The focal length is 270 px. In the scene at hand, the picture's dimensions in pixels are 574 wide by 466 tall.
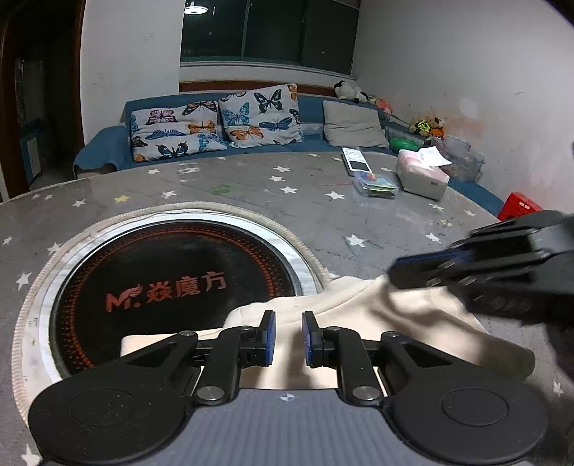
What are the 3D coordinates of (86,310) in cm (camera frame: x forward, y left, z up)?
(17.8, 17.4, -5.1)

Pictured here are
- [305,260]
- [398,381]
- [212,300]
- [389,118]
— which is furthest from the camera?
[389,118]

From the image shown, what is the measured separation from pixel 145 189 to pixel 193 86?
6.196 ft

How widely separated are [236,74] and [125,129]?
1.235 m

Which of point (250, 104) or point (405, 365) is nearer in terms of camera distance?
point (405, 365)

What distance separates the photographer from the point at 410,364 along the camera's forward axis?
7.0 centimetres

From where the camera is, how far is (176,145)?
55.82 inches

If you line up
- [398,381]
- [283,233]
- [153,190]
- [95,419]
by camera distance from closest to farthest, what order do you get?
[95,419], [398,381], [283,233], [153,190]

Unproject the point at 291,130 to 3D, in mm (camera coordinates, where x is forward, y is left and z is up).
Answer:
(1857, -26, 910)

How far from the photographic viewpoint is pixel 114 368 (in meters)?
0.060

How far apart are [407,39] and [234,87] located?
1823 millimetres

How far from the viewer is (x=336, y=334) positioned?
0.349ft

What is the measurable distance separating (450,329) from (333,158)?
461mm

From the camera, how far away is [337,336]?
10.4 cm

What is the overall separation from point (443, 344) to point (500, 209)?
1.868 metres

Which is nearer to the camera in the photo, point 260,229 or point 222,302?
point 222,302

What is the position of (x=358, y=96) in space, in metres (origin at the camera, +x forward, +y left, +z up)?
(2.142, -0.661, 1.458)

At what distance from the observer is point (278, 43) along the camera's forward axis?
2199 mm

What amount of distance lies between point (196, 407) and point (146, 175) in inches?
17.45

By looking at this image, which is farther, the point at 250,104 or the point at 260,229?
the point at 250,104

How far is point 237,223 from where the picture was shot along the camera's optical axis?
30.9cm

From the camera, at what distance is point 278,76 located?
2212 mm

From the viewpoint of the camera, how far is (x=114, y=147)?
1.044m
